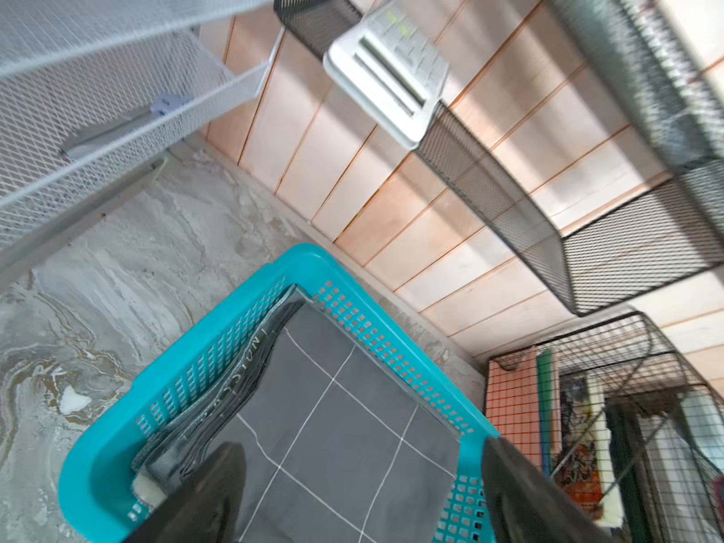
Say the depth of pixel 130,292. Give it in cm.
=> ~31.6 centimeters
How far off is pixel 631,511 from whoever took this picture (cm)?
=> ~42.6 centimeters
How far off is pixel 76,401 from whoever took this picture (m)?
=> ~0.260 meters
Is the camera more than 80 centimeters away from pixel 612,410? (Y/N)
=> N
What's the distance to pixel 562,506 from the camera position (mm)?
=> ~63 millimeters
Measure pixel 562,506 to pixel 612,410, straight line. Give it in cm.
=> ~62.0 centimeters
